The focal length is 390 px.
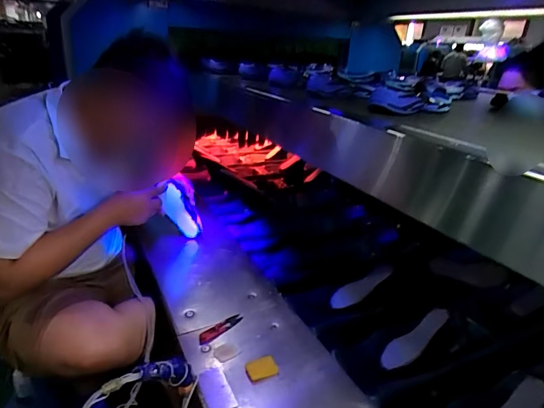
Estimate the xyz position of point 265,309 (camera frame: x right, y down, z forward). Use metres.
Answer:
(-0.014, 0.227, 0.835)

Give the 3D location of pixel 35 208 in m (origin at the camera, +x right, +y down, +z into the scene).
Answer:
(-0.468, 0.008, 0.769)

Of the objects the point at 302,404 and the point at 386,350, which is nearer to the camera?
the point at 302,404

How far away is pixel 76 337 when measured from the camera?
2.369ft

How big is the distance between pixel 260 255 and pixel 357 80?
674mm

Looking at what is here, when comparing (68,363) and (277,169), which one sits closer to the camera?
(68,363)

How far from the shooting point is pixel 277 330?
767mm

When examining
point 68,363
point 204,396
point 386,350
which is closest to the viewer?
point 204,396

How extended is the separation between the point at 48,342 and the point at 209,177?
1.116 metres

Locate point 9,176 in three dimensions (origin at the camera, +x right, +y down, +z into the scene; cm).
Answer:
(-49.5, -5.2, 73.4)

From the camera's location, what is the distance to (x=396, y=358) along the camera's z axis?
0.755 m

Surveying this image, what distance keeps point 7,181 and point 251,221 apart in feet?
2.467

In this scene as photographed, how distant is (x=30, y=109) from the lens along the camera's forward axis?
80.0 cm

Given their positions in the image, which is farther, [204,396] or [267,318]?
[267,318]

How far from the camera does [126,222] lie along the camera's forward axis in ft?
3.016

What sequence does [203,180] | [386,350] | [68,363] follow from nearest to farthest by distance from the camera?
[68,363] → [386,350] → [203,180]

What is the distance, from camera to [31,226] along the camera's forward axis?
766mm

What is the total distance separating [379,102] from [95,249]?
74.0cm

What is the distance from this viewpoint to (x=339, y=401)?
62.2 cm

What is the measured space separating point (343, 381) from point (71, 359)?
486mm

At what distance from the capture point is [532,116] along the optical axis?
0.846 meters

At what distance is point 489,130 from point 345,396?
2.181 feet

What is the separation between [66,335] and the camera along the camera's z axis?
0.722 m
